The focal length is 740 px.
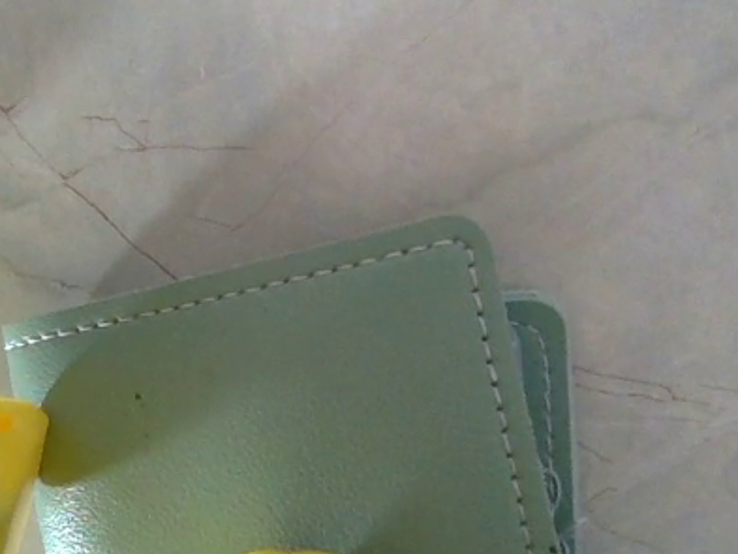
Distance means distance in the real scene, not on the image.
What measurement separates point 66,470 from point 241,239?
42mm

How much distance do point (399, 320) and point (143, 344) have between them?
0.034 metres

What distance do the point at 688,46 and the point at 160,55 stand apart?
2.83 inches

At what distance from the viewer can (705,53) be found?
0.327 feet

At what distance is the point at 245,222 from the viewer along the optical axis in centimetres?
11.0

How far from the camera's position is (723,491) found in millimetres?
104

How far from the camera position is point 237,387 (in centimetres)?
9.3

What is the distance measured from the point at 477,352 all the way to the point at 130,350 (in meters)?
0.045

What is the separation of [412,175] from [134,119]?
43 millimetres

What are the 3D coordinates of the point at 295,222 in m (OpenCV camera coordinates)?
(-0.011, -0.008, 0.109)

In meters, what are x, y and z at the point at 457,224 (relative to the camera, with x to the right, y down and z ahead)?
(0.010, -0.006, 0.092)

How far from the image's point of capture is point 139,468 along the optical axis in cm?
9.5

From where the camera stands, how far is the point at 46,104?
112 mm

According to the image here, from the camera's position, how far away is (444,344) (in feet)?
0.300

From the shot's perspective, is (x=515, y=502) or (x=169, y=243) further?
(x=169, y=243)

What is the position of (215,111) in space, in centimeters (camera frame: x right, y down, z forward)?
(-2.3, -2.4, 10.9)

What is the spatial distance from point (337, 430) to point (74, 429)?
36 millimetres

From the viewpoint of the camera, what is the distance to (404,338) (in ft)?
0.301

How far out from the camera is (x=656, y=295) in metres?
0.103
